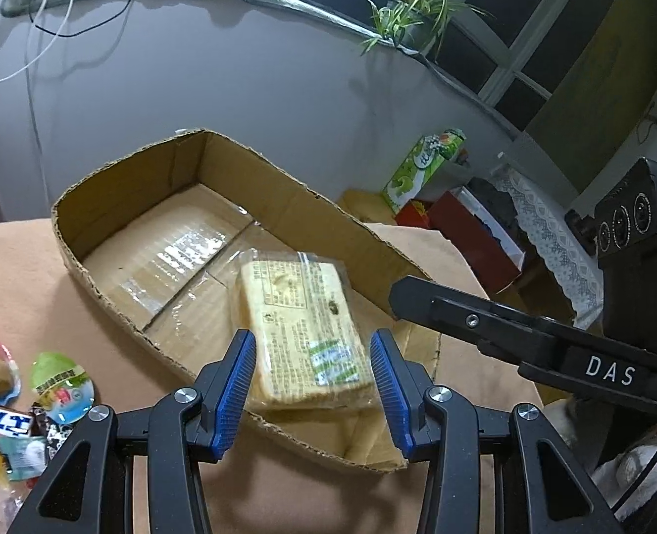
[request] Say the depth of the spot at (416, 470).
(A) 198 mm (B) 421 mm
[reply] (A) 198 mm
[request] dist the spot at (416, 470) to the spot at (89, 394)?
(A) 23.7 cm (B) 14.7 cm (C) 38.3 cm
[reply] (A) 23.7 cm
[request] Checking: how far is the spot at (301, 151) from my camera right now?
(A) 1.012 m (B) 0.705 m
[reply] (B) 0.705 m
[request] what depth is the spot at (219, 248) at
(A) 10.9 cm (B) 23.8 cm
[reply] (B) 23.8 cm
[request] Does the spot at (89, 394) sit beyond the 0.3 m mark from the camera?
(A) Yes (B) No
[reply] (B) No
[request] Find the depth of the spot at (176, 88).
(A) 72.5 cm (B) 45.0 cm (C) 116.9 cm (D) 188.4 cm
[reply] (B) 45.0 cm
